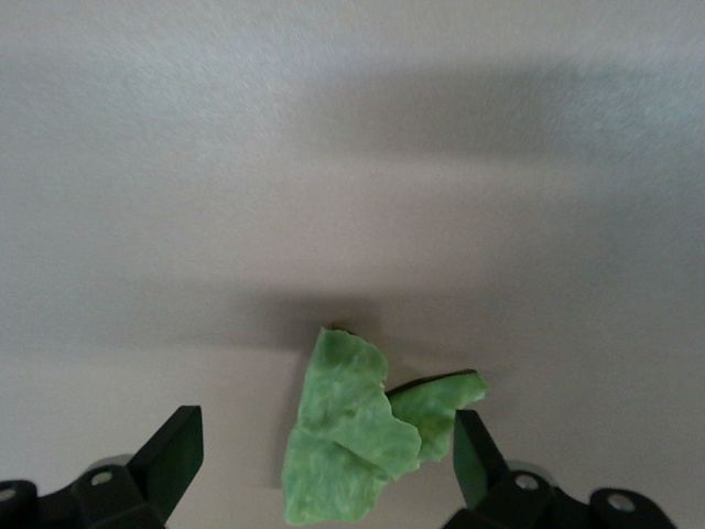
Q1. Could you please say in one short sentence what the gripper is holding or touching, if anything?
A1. The gripper doesn't appear to be gripping anything, though its right finger is very close to or touching the green leafy item.

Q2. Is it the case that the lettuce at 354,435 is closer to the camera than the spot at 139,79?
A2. No.

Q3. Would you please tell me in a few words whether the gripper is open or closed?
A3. It is open.

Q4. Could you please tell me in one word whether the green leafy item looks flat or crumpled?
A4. Crumpled

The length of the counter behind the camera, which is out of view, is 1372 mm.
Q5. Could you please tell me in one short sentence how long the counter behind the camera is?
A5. The counter behind the camera is 1372 mm long.

